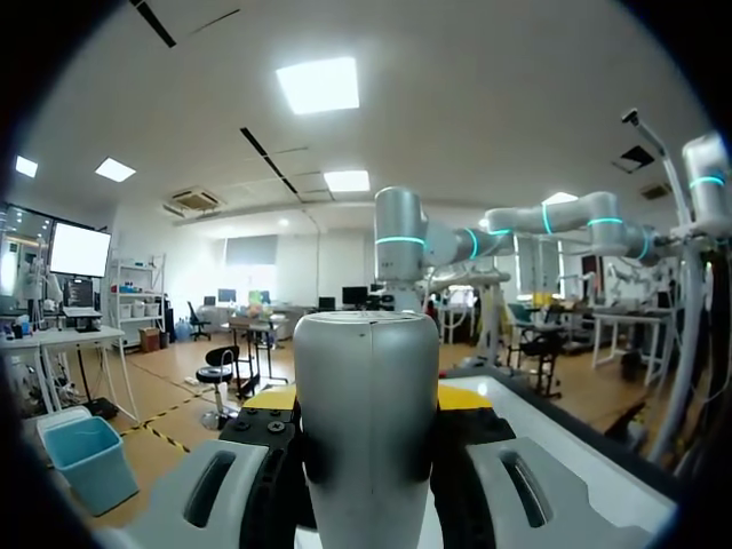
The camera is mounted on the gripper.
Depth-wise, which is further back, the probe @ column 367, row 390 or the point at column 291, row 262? The point at column 291, row 262.
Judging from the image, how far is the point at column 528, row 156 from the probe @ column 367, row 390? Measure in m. 3.24 metres.
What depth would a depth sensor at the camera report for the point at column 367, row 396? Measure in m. 0.07 metres.
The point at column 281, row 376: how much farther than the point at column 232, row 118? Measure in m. 1.07 metres.
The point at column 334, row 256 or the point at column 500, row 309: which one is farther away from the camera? The point at column 334, row 256.
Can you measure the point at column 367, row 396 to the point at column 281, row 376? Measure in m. 3.00 metres.
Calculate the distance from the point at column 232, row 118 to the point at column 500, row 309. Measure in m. 3.18 metres.
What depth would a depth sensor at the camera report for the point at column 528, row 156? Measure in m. 2.17 metres.
